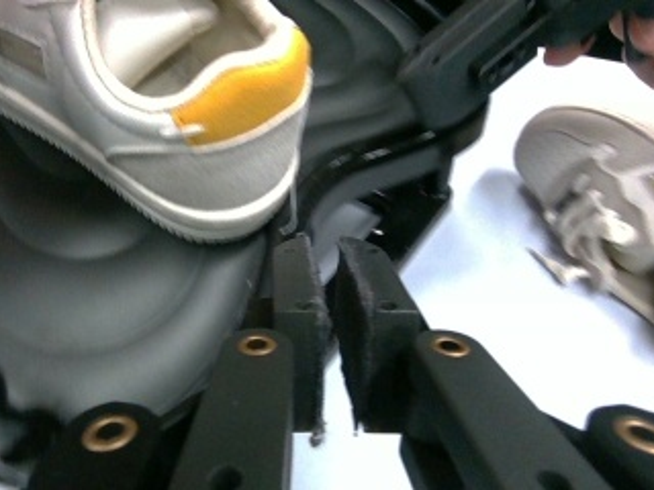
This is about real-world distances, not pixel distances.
How far are the spot at pixel [595, 72] and the spot at pixel [240, 123] from each other?
Answer:
16.4 inches
How far are the spot at pixel [605, 295] and the spot at pixel [109, 335] from each other?
Answer:
10.3 inches
How far are the spot at pixel [432, 207] and the spot at pixel [15, 290] from each other?
Answer:
9.4 inches
Can you tell how far the spot at pixel [432, 207] is from the camera?
Answer:
11.7 inches
Compare the depth of the spot at pixel [605, 295] and the spot at pixel [15, 290]. Which is farther?
Answer:
The spot at pixel [605, 295]
Is the spot at pixel [109, 335] at a shallower depth than the spot at pixel [595, 72]? True or false?
Answer:
True
the depth at the spot at pixel [393, 252]?
Answer:
10.8 inches
